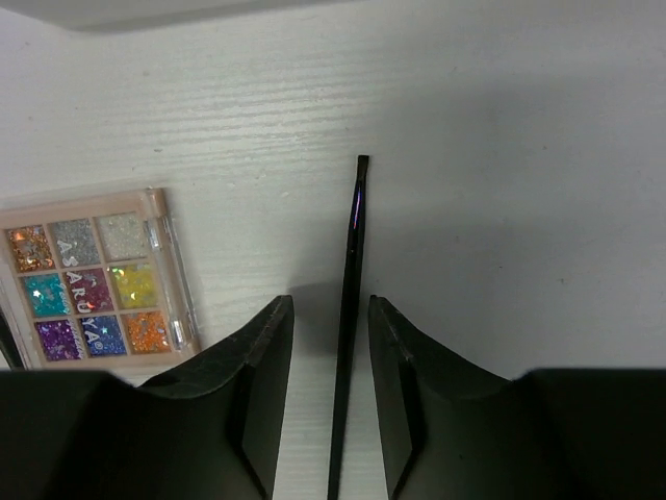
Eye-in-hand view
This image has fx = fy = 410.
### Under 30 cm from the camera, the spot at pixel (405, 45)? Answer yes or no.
yes

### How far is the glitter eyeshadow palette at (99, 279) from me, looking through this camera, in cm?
15.7

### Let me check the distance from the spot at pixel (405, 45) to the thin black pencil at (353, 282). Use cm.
7.9

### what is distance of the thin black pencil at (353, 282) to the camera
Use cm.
14.6

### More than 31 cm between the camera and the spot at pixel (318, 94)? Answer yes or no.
no

